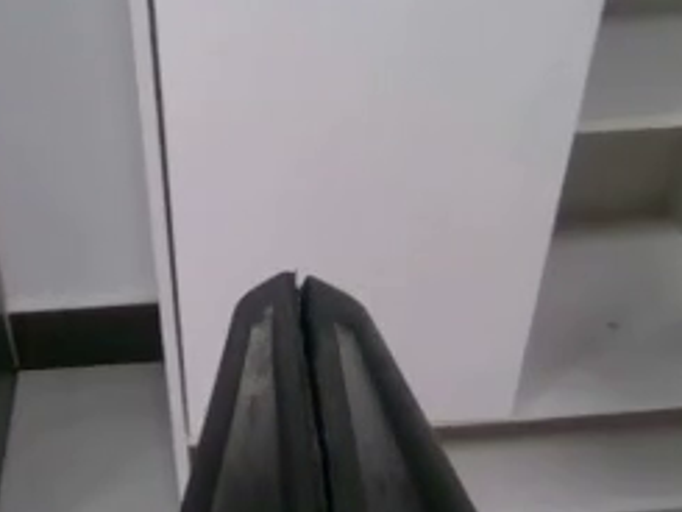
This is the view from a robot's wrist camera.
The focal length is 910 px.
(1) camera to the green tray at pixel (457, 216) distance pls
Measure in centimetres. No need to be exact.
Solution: Can't see any green tray.
